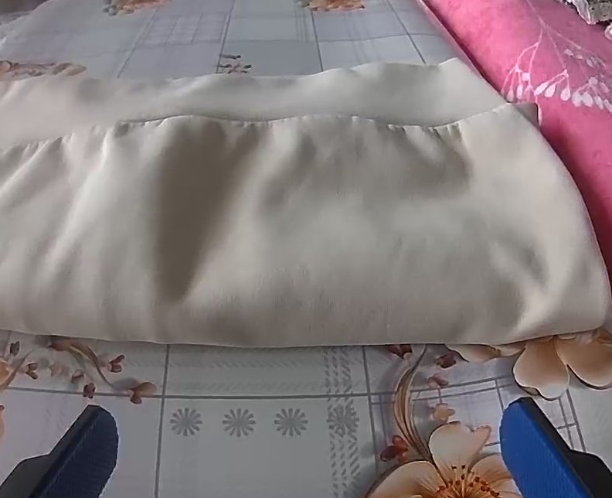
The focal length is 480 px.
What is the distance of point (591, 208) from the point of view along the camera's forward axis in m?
0.284

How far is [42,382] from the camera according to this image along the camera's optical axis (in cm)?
20.7

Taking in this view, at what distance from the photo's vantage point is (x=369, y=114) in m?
0.296

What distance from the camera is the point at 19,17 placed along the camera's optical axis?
4.110ft

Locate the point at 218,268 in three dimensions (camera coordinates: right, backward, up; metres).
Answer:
(-0.040, -0.212, -0.009)

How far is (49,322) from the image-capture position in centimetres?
20.3

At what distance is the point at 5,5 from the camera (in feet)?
4.276

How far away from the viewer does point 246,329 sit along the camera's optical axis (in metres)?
0.206

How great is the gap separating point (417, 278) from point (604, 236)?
0.157m

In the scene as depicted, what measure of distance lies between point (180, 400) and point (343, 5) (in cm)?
49.4

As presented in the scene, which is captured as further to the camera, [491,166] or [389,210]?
[491,166]

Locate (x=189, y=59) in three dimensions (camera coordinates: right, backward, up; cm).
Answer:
(-11.1, -42.4, 18.3)

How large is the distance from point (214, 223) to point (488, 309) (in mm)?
138

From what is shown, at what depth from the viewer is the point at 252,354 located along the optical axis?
0.224m

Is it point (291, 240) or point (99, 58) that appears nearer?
point (291, 240)

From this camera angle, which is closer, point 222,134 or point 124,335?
point 124,335

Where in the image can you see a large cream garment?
(226, 223)

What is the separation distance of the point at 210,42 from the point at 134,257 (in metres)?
0.326
